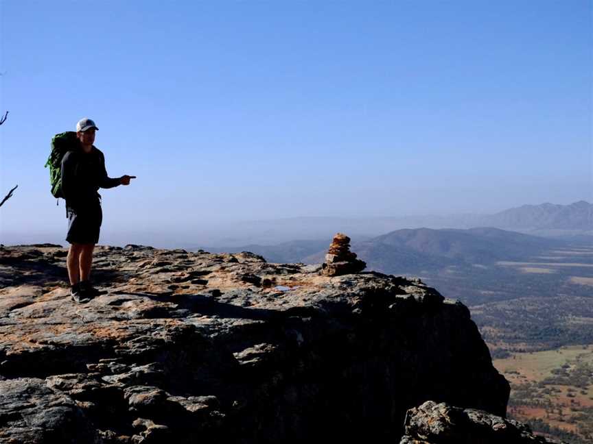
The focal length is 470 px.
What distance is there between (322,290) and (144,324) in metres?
5.60

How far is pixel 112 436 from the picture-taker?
7391mm

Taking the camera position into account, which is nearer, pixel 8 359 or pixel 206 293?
pixel 8 359

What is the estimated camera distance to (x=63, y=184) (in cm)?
1218

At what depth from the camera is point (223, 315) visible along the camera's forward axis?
38.8ft

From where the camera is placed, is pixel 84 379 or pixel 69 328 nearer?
pixel 84 379

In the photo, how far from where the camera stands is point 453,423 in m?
10.2

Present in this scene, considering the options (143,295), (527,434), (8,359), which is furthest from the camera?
(143,295)

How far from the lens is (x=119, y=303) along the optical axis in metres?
12.2

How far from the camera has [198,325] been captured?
1096cm

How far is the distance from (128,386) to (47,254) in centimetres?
1310

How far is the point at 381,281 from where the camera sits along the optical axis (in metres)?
15.6

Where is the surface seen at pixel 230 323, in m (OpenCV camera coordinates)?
(-1.58, 2.44, 11.36)

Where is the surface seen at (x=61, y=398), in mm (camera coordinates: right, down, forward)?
(-3416, 2568, 6840)

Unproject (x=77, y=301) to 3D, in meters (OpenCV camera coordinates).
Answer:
(-5.73, 2.08, 12.34)

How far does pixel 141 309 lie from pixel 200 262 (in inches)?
295

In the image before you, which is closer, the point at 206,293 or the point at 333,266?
the point at 206,293

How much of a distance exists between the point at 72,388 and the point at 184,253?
13918 mm

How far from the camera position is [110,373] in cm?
888

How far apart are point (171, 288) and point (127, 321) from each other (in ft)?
11.4

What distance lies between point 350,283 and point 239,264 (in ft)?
17.5

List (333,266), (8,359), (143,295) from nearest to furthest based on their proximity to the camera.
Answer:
1. (8,359)
2. (143,295)
3. (333,266)

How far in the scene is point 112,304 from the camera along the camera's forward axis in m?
12.2
